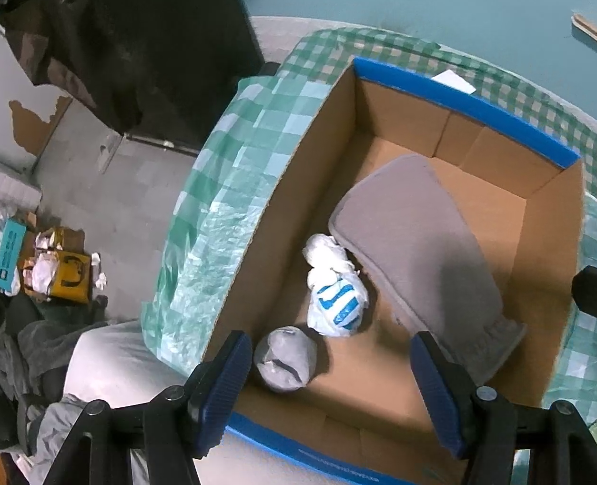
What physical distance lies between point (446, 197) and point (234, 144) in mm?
249

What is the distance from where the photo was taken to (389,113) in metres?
0.263

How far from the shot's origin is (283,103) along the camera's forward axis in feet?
1.134

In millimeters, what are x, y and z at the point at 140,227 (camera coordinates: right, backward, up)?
(-720, -1192, 75)

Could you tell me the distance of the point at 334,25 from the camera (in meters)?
0.773

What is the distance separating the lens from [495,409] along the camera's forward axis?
0.056m

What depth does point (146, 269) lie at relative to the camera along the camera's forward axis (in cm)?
113.5

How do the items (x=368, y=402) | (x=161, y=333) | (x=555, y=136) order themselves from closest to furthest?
(x=368, y=402)
(x=161, y=333)
(x=555, y=136)

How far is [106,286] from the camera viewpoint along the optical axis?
1162 mm

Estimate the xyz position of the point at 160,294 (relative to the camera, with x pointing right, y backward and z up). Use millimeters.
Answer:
(-154, -295, -55)

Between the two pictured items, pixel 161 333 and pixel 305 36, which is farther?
pixel 305 36

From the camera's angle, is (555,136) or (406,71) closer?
(406,71)

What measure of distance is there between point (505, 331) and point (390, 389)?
12.3cm

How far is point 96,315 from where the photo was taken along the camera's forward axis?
3.582 feet

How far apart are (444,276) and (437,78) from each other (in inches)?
30.27

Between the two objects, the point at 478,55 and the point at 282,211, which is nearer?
the point at 282,211

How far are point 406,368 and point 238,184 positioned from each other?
10.34 inches

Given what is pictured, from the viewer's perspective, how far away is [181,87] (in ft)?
2.497

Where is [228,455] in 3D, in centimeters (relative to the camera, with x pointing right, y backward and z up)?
(-16.3, -49.1, -44.9)

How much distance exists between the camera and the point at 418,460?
187 mm

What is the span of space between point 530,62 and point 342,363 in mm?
942

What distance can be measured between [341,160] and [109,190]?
145.4 centimetres

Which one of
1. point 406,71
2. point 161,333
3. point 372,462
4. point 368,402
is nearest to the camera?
point 372,462
